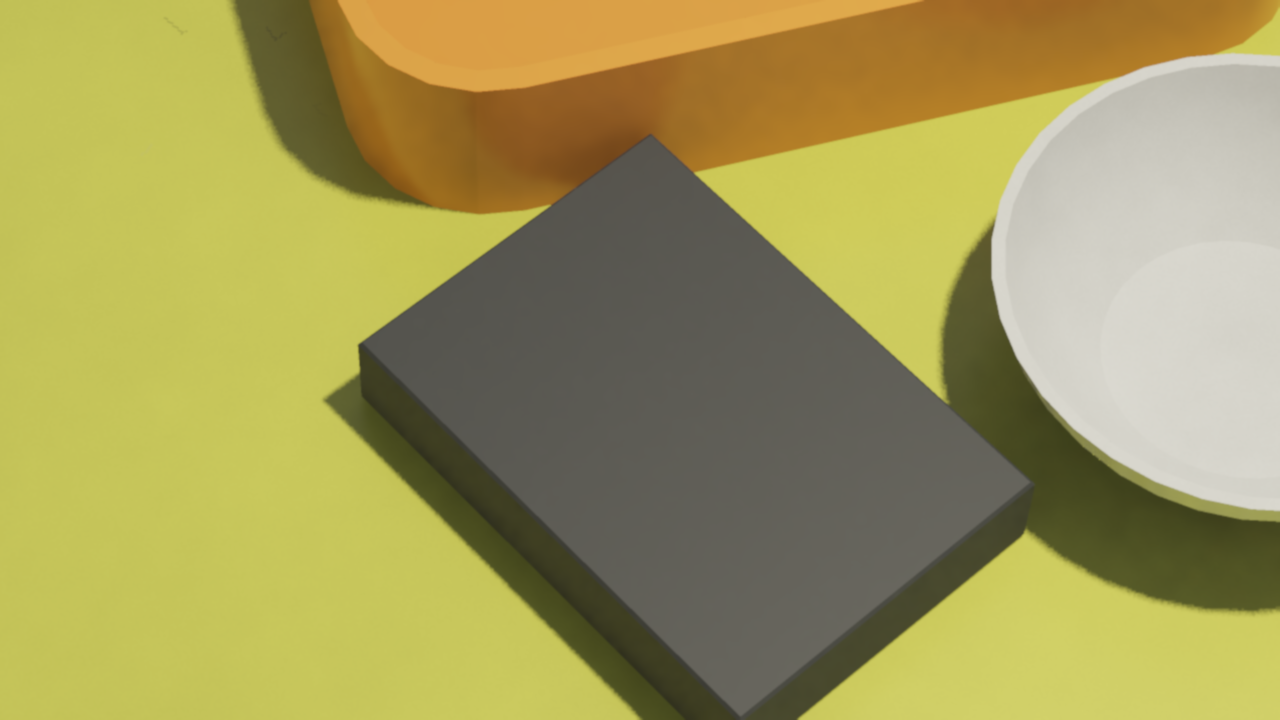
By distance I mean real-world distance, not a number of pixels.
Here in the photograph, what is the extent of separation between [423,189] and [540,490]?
0.325 ft

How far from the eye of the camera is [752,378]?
83.4 centimetres

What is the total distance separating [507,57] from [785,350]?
0.388 feet

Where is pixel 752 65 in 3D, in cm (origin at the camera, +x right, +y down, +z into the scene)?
(2.6, -6.8, 86.3)

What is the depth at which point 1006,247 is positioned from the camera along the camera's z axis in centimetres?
83.7

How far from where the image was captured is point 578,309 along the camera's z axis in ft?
2.77

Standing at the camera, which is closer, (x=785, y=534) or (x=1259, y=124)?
(x=785, y=534)

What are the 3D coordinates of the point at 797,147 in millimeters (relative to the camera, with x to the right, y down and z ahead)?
(38, -51, 897)

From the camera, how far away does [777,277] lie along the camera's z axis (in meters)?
0.85

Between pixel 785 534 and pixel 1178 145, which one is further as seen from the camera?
pixel 1178 145

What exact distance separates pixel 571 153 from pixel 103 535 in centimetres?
14.1

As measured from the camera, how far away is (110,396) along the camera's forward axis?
0.86 m

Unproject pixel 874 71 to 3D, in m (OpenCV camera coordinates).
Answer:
(0.055, -0.068, 0.879)

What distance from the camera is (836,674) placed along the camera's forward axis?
2.667ft

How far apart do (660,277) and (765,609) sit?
8.8cm

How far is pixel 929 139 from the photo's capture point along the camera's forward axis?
2.952 ft

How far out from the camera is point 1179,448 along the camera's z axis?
0.85 metres

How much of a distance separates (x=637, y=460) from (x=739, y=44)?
0.10 metres

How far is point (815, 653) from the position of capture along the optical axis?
2.616 ft

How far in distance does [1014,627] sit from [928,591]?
0.077 feet
